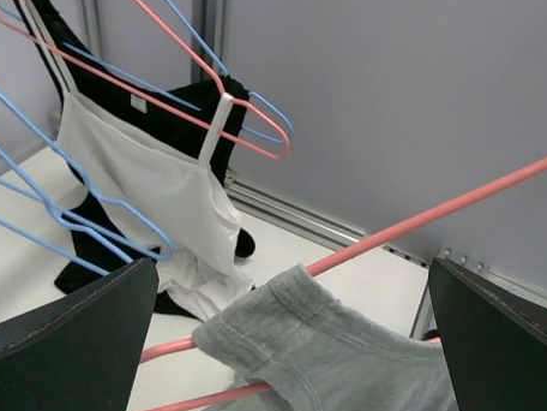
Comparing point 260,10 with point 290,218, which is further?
point 290,218

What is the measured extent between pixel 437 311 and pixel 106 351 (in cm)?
9.5

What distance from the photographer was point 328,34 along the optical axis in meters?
0.668

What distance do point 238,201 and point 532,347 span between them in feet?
2.431

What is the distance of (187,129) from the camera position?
50.4 cm

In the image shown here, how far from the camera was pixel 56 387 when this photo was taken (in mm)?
92

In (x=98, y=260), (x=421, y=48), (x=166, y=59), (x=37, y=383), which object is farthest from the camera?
(x=166, y=59)

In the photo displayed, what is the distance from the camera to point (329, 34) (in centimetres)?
66.7

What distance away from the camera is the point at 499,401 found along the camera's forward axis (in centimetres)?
9.7

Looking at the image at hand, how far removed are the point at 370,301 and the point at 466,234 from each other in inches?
8.18

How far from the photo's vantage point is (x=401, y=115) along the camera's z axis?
0.692 metres

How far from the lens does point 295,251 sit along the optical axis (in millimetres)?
769

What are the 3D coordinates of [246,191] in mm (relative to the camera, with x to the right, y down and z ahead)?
(-45, -23, 815)

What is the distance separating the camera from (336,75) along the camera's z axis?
0.699 m

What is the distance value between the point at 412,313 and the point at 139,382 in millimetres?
404

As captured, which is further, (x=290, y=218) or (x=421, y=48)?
(x=290, y=218)

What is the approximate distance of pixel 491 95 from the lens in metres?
0.615

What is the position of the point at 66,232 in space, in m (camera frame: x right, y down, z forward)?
(-0.316, 0.041, 0.733)

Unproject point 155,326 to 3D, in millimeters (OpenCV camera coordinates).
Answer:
(-159, 163, 641)

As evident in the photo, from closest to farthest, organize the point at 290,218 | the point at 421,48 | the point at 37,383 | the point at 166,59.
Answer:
the point at 37,383 → the point at 421,48 → the point at 290,218 → the point at 166,59

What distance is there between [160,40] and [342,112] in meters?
0.351

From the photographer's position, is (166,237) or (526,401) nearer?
(526,401)
